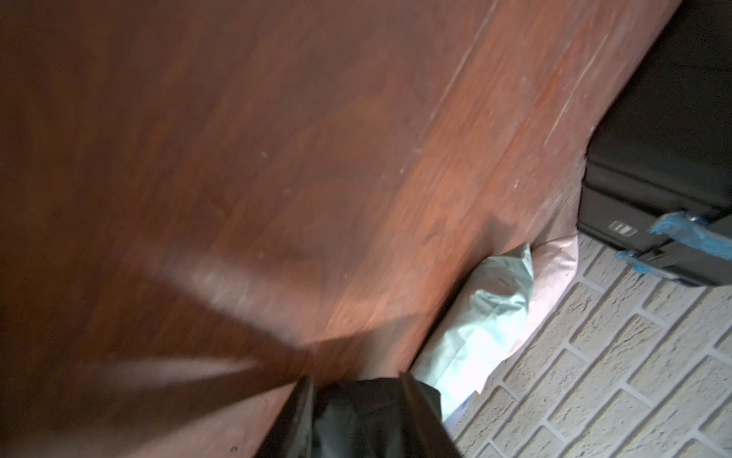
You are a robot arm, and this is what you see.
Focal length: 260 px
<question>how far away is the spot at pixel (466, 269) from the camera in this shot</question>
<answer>16.9 centimeters.</answer>
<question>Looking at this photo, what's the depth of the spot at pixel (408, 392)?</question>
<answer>It's 8.1 centimeters away.</answer>
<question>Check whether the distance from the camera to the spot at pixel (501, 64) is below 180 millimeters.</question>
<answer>Yes.</answer>
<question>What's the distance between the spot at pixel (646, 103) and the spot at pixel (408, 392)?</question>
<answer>Around 24.7 centimeters, point to point.</answer>
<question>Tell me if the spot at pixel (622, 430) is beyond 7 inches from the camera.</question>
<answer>Yes.</answer>
